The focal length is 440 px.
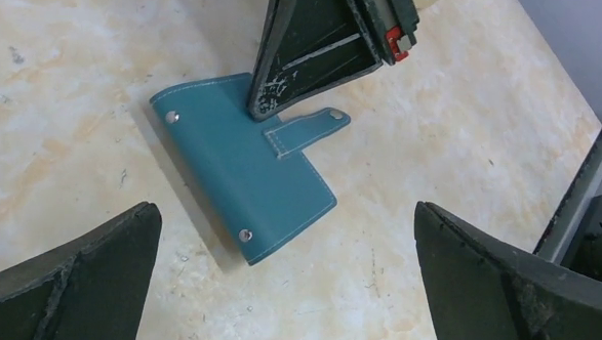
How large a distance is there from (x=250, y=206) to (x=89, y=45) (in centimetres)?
12.8

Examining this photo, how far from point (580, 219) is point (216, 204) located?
1.378ft

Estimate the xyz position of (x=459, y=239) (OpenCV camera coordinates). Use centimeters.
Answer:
(4.0, 1.7, 11.3)

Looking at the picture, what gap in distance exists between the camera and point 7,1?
0.736ft

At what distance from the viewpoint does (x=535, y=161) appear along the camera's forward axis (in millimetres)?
474

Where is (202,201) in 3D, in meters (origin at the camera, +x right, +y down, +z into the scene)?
(-0.056, 0.018, 0.248)

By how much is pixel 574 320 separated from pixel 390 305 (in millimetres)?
240

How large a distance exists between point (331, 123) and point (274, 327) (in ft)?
0.463

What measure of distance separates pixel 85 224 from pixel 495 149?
0.374 m

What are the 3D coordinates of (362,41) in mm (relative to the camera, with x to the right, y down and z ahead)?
(33, -70, 242)

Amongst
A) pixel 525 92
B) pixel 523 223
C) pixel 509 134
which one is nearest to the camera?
pixel 523 223

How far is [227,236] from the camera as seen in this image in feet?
0.818

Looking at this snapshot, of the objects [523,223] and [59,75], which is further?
[523,223]

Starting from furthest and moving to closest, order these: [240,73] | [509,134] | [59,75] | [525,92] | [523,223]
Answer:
[525,92]
[509,134]
[523,223]
[240,73]
[59,75]

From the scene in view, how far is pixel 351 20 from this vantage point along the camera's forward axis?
236mm

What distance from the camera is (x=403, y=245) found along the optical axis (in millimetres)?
323

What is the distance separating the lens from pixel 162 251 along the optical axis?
0.227 m

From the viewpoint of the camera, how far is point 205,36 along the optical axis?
28.9 cm

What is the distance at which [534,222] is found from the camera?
0.430 m

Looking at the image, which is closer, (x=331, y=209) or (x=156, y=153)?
(x=156, y=153)

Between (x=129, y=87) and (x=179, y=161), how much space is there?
2.00 inches

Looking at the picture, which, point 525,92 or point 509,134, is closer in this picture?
point 509,134

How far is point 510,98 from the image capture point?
0.489 meters
